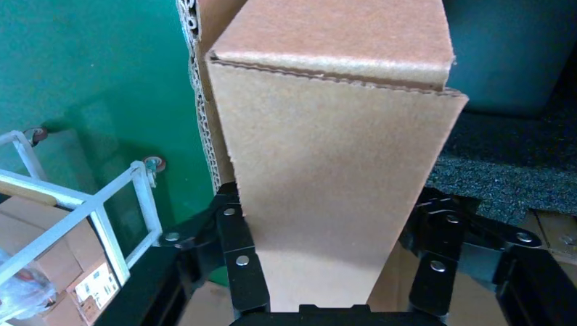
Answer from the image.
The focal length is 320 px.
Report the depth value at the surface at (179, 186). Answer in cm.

Approx. 129.3 centimetres.

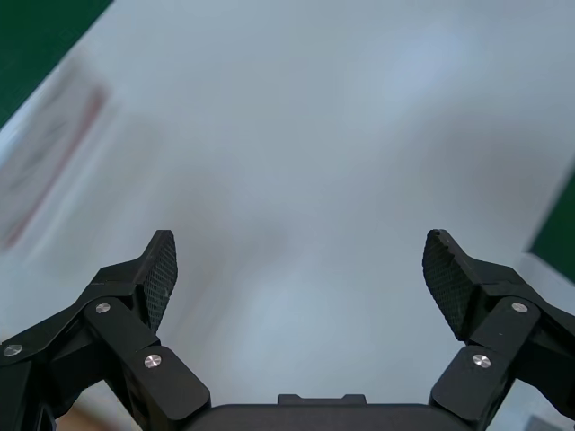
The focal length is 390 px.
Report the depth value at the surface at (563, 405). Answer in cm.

Approx. 10.1 centimetres.

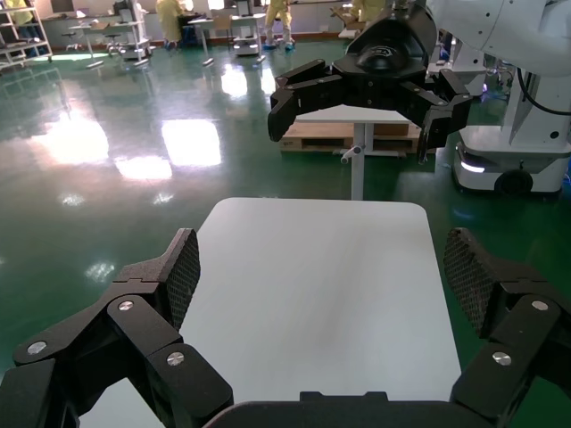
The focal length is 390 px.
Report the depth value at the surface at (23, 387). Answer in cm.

Approx. 8.1 centimetres.

